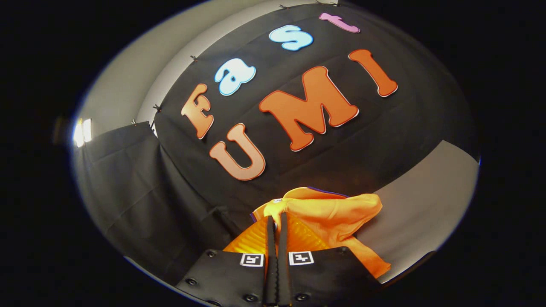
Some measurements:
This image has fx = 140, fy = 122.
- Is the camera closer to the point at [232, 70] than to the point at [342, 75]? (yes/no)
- No
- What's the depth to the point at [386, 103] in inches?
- 18.8 inches
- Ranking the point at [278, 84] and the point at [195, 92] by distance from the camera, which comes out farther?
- The point at [195, 92]
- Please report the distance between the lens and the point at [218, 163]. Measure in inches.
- 33.7 inches
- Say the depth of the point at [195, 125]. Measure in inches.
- 31.6 inches
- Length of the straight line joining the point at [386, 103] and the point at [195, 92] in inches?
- 45.2 inches
